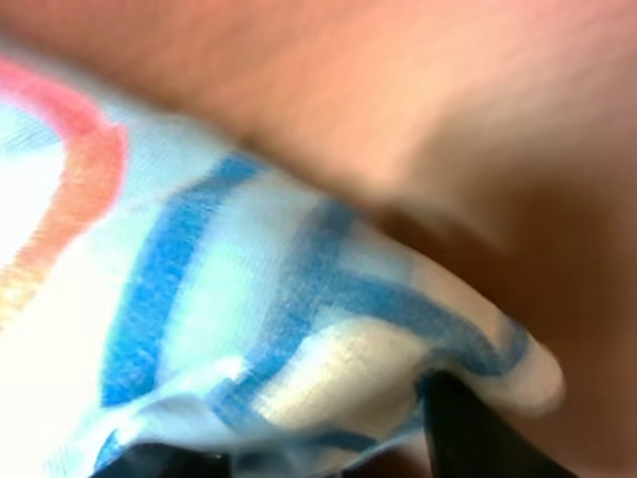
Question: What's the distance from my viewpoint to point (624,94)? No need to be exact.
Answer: 3 in.

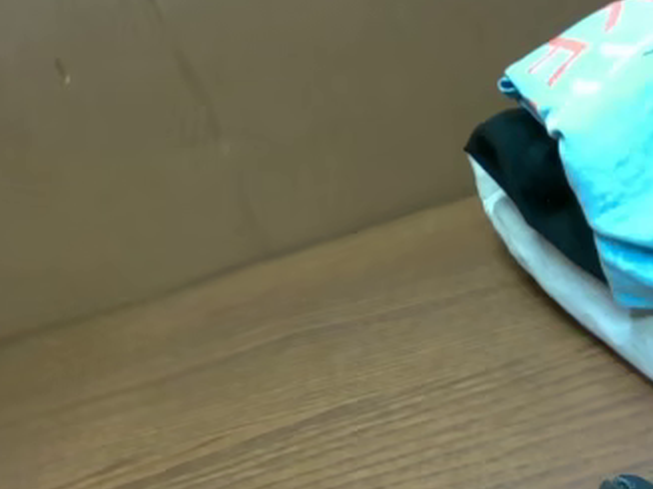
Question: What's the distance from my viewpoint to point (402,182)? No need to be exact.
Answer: 24 in.

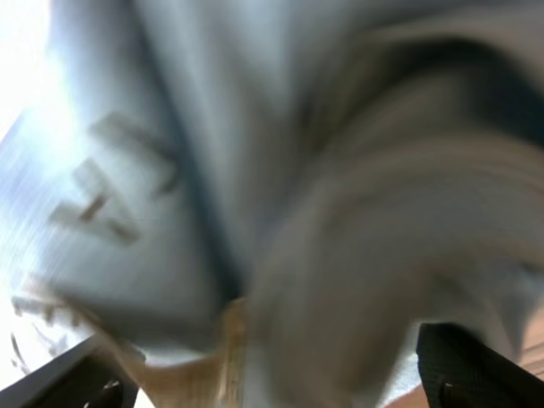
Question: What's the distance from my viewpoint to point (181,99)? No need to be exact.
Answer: 4 in.

